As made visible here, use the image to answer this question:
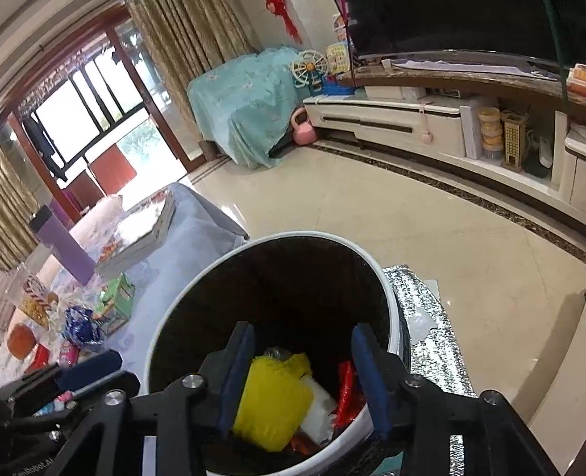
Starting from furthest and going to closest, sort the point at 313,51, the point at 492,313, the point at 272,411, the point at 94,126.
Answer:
the point at 94,126, the point at 313,51, the point at 492,313, the point at 272,411

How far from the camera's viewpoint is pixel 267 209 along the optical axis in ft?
4.422

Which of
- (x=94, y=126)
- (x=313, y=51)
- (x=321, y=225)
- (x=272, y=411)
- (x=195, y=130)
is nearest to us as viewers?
(x=272, y=411)

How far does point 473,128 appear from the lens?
0.751 metres

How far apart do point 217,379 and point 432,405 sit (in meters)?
0.066

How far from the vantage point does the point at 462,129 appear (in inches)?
31.33

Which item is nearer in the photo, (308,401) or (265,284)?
(308,401)

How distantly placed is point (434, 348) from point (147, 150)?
3834 millimetres

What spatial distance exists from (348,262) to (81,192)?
394.5cm

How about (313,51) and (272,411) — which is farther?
(313,51)

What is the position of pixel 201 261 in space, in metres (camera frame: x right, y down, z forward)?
(-0.119, 0.029, 0.341)

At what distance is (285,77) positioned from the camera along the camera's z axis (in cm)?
155.9

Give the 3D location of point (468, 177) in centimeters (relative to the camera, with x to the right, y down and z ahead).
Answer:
(67.9, -24.8, 89.5)

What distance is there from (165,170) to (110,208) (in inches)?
56.49

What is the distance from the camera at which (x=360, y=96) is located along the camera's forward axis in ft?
4.019

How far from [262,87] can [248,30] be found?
1.094 metres

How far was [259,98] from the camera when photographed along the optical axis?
1581 mm

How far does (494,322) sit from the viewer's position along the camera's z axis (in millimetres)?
503

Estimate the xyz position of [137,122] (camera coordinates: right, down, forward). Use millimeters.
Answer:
(-2078, -1581, 3031)

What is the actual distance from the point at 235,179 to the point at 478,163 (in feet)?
4.882

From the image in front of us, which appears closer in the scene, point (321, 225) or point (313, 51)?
point (321, 225)

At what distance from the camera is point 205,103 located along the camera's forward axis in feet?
6.116

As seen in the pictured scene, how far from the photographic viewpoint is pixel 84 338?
239 millimetres
